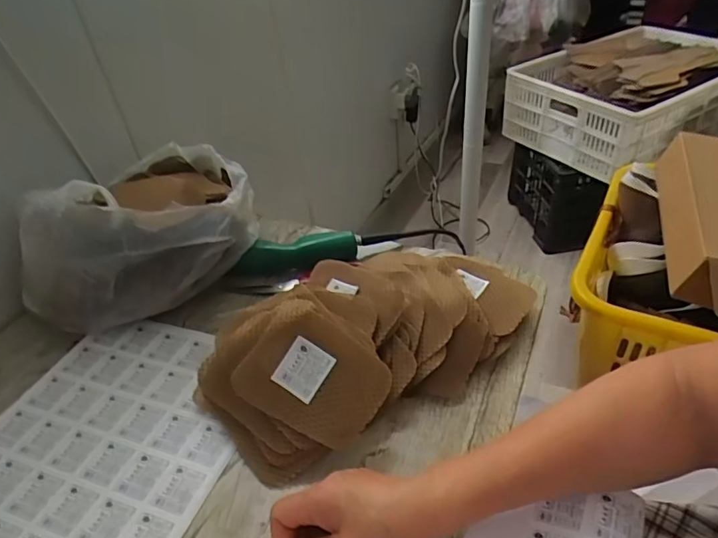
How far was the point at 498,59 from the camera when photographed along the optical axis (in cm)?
178.8

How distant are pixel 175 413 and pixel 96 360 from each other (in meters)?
0.14

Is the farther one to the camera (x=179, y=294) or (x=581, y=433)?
(x=179, y=294)

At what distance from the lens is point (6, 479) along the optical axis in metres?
0.47

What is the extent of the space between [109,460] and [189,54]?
1.20 metres

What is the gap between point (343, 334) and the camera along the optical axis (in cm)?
43.7

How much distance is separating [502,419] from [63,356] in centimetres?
50.4

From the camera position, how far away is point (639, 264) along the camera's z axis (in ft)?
2.90

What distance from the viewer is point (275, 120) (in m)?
1.55

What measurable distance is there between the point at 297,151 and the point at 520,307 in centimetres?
129.8

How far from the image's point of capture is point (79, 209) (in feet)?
1.69

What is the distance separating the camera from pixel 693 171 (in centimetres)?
87.1

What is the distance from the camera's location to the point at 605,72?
1389 mm

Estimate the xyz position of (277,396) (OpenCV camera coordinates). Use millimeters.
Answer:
(-72, 112, 435)

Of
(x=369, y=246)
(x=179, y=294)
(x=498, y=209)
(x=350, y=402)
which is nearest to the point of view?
(x=350, y=402)

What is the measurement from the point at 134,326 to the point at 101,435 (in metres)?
0.15

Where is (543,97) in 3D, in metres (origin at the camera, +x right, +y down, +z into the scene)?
(0.514, -0.475, 1.373)

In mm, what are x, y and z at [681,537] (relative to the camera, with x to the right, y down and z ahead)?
(260, 217, 384)

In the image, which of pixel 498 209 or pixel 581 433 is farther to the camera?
pixel 498 209

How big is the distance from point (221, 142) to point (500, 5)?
1076mm

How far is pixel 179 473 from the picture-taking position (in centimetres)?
44.8

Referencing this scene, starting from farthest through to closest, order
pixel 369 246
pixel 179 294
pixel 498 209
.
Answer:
pixel 498 209 > pixel 369 246 > pixel 179 294

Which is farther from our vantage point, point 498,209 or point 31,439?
point 498,209
